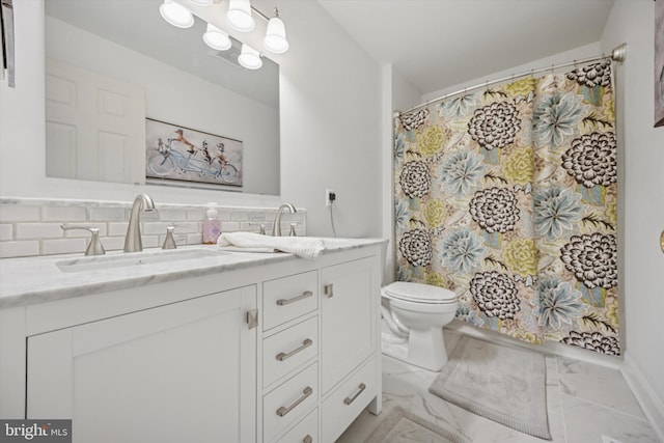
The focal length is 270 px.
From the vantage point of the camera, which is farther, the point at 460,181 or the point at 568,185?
the point at 460,181

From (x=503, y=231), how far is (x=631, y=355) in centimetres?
90

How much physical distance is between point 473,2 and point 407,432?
2.41 m

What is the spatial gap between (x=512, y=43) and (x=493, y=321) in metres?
2.10

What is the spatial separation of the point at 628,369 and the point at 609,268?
56 cm

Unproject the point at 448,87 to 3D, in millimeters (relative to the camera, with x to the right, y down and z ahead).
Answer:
(1201, -1377, 2768)

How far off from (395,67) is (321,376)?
2.49m

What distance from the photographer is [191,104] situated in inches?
45.6

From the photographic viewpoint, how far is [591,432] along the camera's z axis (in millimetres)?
1144

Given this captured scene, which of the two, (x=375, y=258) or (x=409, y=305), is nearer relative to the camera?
(x=375, y=258)

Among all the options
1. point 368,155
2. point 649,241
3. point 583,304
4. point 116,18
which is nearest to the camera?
point 116,18

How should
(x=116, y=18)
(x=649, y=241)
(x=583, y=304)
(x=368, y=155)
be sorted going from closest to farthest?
1. (x=116, y=18)
2. (x=649, y=241)
3. (x=583, y=304)
4. (x=368, y=155)

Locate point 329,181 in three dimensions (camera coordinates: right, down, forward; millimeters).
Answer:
(-17, -271, 1803)

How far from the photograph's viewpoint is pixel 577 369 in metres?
1.62

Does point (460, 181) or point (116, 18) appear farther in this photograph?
point (460, 181)

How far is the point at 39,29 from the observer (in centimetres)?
81

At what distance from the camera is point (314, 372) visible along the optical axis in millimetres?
911

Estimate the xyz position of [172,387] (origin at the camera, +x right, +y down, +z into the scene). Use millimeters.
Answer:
(-335, 349, 566)

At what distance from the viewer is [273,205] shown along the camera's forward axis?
1.47m

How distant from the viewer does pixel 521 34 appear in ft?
6.49

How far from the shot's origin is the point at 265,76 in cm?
144

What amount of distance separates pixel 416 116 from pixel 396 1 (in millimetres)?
830

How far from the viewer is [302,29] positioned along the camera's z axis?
1.62 metres
